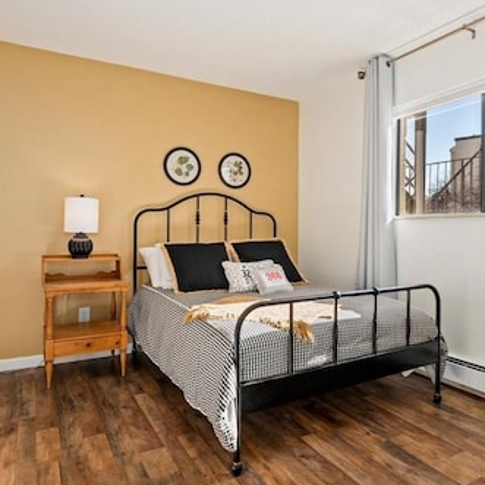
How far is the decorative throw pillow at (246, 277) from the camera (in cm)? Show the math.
Endpoints: (221, 265), (274, 264)
Actual size ≈ 41.0 cm
Apparent size = sqrt((274 - 221)^2 + (265 - 264)^2) = 53 px
Focal length ≈ 430 px
Distance from the camera = focal length * actual size / apparent size = 430 * 41.0 / 53 = 332.6 cm
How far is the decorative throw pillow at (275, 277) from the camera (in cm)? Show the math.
Endpoints: (255, 284), (291, 284)
Actual size ≈ 27.4 cm
Apparent size = 291 - 255 = 36 px
Distance from the camera = focal length * actual size / apparent size = 430 * 27.4 / 36 = 327.3 cm
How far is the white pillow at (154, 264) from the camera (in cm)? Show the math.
Endpoints: (149, 246), (166, 289)
Actual size ≈ 36.7 cm
Apparent size = sqrt((166 - 149)^2 + (289 - 246)^2) = 46 px
Distance from the camera = focal length * actual size / apparent size = 430 * 36.7 / 46 = 343.1 cm
